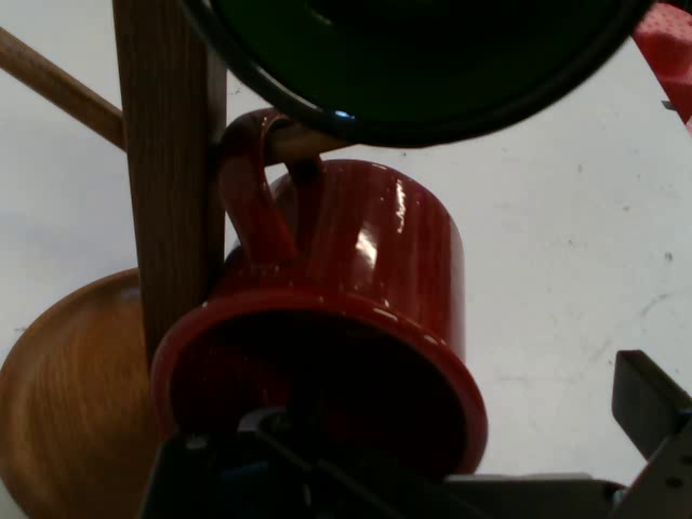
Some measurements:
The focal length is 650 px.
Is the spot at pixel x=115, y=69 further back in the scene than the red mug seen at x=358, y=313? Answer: yes
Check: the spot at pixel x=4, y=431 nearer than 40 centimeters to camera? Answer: yes
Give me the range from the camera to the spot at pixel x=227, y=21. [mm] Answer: About 123 millimeters.
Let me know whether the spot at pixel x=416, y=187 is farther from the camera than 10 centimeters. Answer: yes
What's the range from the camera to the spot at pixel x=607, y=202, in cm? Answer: It's 45.7 centimeters away.
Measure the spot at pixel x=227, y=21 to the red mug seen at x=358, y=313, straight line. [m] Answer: It's about 0.081 meters.
